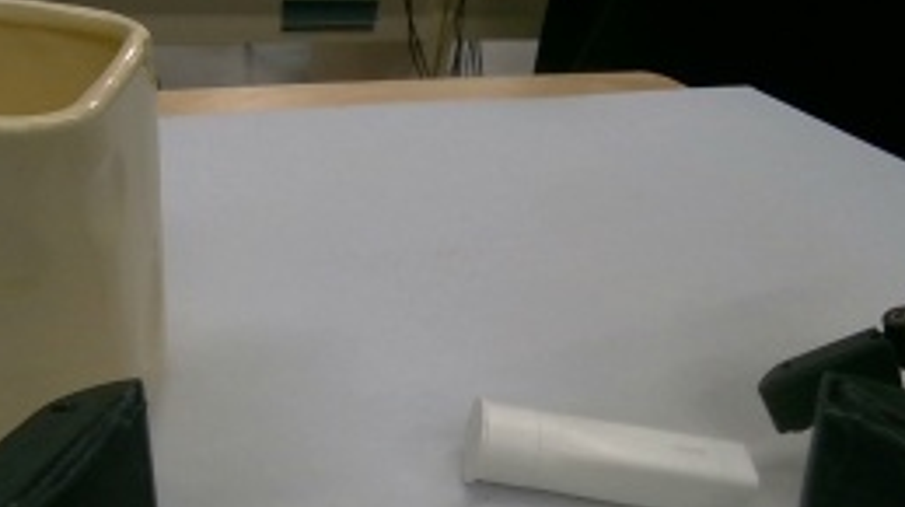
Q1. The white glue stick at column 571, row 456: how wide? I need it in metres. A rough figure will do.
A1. Approximately 0.02 metres

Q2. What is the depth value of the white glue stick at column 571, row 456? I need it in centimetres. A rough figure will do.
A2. Approximately 23 centimetres

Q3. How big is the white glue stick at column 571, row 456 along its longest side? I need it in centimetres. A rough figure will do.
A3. Approximately 9 centimetres

